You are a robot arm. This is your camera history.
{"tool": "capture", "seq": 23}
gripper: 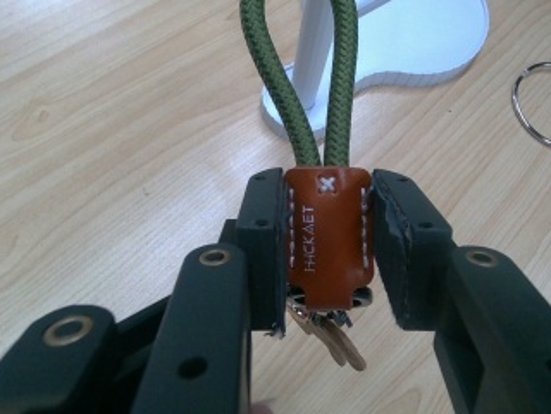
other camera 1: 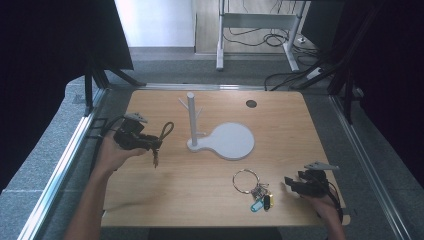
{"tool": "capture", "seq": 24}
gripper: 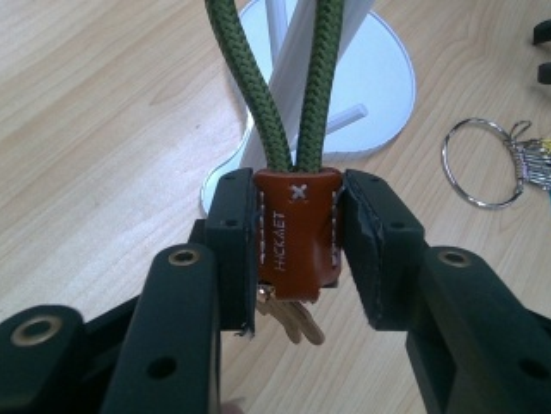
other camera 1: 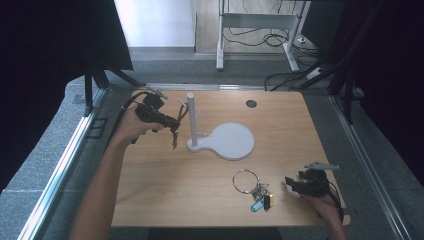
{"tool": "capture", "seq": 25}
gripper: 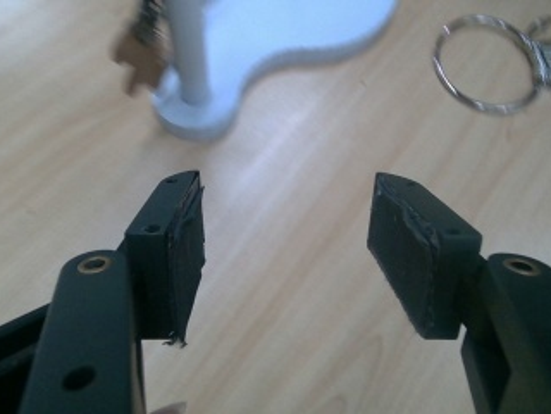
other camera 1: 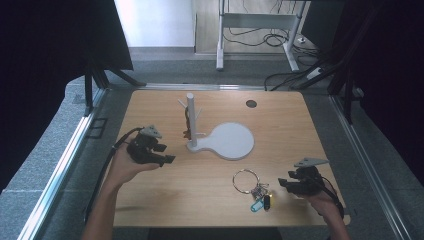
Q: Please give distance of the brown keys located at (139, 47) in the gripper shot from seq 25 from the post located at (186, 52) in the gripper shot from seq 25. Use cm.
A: 2.6
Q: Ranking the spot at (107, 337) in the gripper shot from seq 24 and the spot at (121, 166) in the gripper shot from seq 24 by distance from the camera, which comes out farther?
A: spot at (121, 166) in the gripper shot from seq 24
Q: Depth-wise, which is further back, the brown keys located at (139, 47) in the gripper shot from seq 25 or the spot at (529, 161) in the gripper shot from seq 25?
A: spot at (529, 161) in the gripper shot from seq 25
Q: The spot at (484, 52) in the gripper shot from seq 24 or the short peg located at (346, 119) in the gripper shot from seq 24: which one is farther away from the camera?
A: spot at (484, 52) in the gripper shot from seq 24
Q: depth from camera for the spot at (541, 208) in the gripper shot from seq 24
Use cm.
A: 34.7
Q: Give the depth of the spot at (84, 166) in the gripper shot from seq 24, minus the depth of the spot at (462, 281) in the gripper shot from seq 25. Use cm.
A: 17.5
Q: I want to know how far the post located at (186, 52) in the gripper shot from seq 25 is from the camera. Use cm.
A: 21.0
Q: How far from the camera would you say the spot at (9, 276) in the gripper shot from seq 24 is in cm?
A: 22.5
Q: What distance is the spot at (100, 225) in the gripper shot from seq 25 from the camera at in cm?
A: 22.4
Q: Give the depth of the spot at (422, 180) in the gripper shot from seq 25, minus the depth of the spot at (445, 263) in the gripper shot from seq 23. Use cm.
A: 18.2
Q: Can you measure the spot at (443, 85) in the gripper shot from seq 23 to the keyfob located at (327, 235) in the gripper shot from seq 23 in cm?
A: 26.6
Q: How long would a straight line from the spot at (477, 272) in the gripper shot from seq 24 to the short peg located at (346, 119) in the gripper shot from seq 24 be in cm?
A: 13.2
